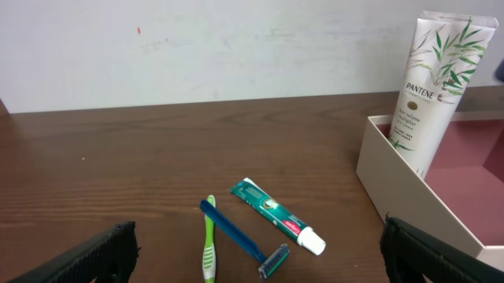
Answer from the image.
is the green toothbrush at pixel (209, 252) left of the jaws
Yes
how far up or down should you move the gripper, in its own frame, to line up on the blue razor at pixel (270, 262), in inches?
down 5.5
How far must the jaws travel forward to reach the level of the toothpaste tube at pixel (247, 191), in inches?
7.7
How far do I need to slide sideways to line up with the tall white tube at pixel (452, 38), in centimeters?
right 17.1
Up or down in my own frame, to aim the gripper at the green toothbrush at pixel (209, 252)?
down
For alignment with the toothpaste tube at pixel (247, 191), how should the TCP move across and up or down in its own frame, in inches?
left 0.3 / down 5.1
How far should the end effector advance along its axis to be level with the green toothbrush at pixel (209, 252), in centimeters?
10.8
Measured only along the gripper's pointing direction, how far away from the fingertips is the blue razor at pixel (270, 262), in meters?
0.098
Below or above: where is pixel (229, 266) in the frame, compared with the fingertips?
Below
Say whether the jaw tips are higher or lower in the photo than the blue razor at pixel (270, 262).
Higher
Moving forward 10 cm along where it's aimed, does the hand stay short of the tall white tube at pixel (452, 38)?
Yes
